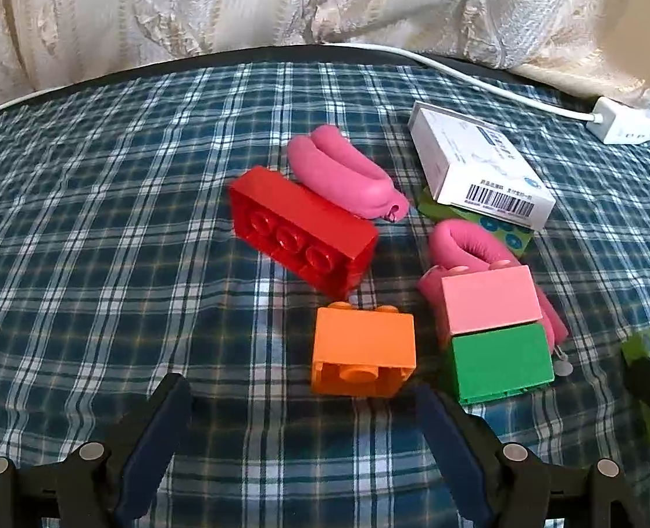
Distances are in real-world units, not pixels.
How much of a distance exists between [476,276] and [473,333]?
0.061 feet

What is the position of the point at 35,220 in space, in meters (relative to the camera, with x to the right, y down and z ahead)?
(-0.184, -0.031, 0.173)

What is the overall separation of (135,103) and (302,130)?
0.161m

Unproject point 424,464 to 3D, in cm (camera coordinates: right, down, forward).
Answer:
(3.7, 7.1, 11.0)

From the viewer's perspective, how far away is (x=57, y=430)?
0.336 ft

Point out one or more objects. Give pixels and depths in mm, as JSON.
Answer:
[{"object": "red plastic brick", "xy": [300, 240], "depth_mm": 138}, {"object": "green block", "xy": [495, 333], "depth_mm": 100}, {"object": "barcode", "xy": [478, 164], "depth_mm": 154}, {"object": "blue plaid cloth-covered counter", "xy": [39, 249], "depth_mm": 159}, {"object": "orange plastic building block", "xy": [363, 353], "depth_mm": 104}]

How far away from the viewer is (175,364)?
0.126m

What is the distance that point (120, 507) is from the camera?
0.051 metres

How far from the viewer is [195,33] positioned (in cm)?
30.1

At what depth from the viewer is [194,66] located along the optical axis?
0.303 metres

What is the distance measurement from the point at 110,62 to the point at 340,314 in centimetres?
39.1

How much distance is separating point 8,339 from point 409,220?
8.58 inches

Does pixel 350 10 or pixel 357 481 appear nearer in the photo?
pixel 357 481

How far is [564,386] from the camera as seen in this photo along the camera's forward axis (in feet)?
0.416

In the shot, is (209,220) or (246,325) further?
(209,220)

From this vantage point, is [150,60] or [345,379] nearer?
[345,379]

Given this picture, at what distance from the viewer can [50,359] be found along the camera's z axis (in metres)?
0.121

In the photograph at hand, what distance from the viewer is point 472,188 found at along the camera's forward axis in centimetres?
15.1
